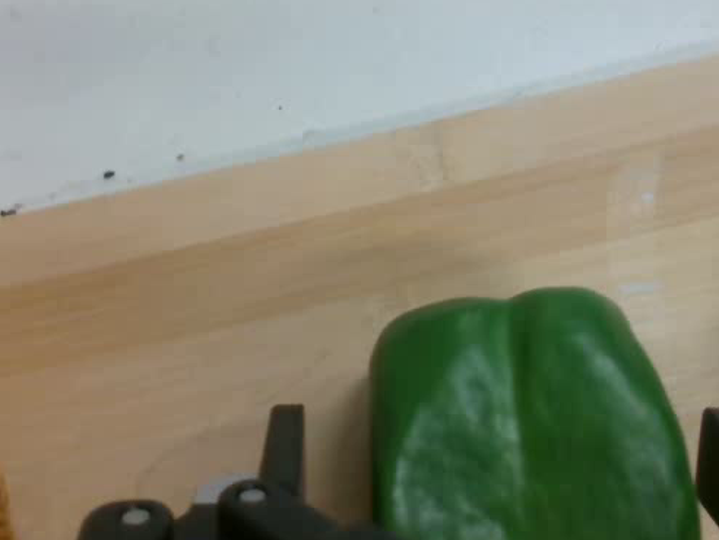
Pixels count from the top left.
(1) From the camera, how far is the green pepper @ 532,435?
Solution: The estimated depth of the green pepper @ 532,435 from the camera is 16.9 cm.
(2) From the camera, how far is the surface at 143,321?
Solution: The estimated depth of the surface at 143,321 from the camera is 23.5 cm.
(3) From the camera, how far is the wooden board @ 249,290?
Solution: The estimated depth of the wooden board @ 249,290 from the camera is 23.7 cm.
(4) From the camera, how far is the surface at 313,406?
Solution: The estimated depth of the surface at 313,406 from the camera is 22.9 cm.
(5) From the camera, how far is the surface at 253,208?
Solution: The estimated depth of the surface at 253,208 from the camera is 24.3 cm.
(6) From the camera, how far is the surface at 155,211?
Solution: The estimated depth of the surface at 155,211 from the camera is 24.3 cm.
